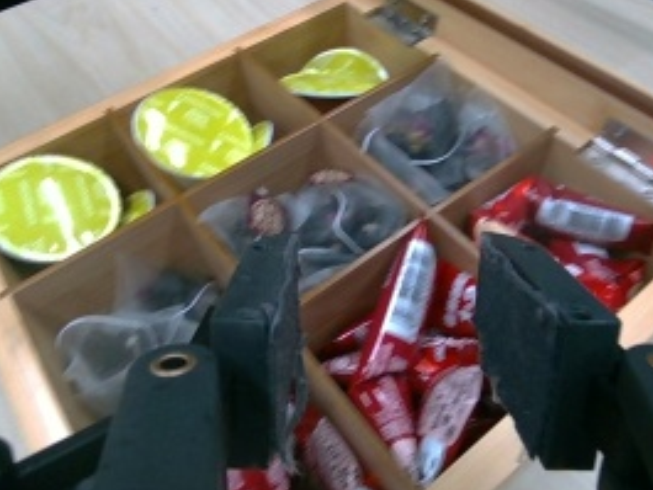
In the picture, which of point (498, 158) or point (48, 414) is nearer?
point (48, 414)

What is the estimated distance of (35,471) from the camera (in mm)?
63

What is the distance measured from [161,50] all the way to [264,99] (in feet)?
0.60

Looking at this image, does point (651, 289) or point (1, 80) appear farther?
point (1, 80)

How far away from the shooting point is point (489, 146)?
0.741 feet

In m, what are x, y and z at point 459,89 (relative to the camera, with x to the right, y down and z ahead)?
(0.060, -0.070, 0.239)

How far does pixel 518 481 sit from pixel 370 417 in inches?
3.47

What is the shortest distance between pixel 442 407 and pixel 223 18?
0.37m

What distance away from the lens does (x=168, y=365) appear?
69mm

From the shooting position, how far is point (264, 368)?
0.07 metres

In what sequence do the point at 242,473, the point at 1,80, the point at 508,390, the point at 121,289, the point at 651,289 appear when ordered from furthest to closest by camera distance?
the point at 1,80 → the point at 121,289 → the point at 651,289 → the point at 242,473 → the point at 508,390

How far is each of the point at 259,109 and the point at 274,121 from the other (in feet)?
0.04

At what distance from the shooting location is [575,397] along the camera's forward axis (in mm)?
71

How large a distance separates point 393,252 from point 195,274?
87 mm

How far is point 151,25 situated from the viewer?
0.42m

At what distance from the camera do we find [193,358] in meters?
0.07

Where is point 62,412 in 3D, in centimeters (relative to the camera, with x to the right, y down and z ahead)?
(-8.0, 5.1, 16.5)

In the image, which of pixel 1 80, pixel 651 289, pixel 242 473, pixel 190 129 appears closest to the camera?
pixel 242 473

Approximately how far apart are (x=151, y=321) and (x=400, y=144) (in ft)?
0.41

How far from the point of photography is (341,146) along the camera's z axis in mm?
225

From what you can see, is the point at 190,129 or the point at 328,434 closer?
the point at 328,434

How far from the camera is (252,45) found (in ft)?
0.88

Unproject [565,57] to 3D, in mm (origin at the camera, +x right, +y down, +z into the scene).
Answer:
(100, -78, 219)
